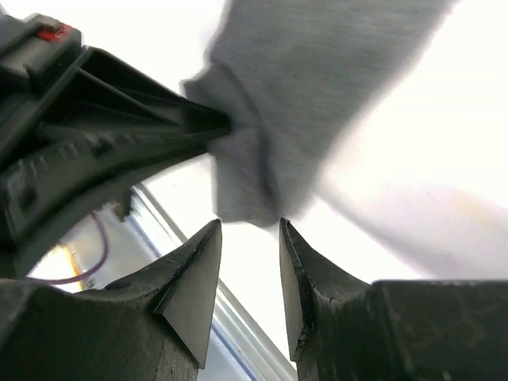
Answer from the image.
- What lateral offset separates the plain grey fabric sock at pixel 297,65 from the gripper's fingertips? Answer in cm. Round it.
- From here, 2 cm right.
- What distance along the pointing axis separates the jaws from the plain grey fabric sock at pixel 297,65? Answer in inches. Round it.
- Approximately 2 in.
